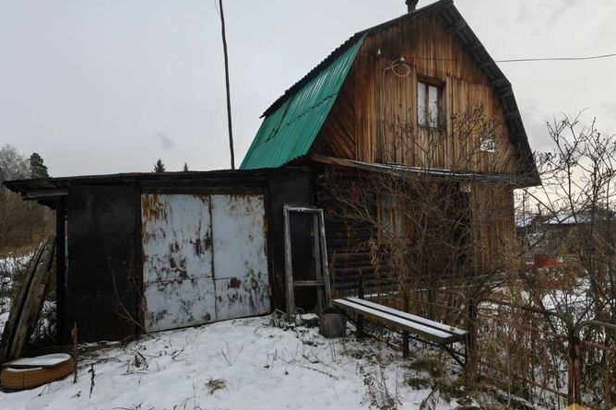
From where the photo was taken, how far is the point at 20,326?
15.0 ft

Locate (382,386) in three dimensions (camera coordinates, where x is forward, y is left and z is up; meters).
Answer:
(3.76, -0.80, -1.96)

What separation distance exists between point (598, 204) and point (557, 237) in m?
1.00

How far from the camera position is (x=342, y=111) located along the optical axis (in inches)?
328

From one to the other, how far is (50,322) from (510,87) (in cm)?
1245

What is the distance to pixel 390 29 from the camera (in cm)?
922

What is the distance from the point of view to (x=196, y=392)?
12.2ft

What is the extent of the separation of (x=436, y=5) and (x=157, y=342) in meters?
10.2

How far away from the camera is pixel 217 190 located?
6686 millimetres

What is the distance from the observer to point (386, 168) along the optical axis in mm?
6597

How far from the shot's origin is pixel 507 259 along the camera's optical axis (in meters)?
4.44

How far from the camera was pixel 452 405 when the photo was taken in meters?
3.32

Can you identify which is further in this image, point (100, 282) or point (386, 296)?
point (386, 296)

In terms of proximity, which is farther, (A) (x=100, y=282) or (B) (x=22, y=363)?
(A) (x=100, y=282)

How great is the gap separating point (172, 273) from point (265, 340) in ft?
6.88

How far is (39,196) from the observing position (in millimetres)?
5836

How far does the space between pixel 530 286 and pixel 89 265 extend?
20.4 feet

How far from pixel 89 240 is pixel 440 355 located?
5415 millimetres

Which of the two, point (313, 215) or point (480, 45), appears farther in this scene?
point (480, 45)

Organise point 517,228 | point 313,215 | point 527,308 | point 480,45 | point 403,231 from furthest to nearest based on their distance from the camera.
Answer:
point 480,45 → point 313,215 → point 403,231 → point 517,228 → point 527,308

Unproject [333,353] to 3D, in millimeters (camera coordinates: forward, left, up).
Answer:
(4771, -344, -2032)

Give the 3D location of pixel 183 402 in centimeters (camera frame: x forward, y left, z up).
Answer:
(349, 125, -200)

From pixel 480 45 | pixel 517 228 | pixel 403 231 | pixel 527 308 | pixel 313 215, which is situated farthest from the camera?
pixel 480 45
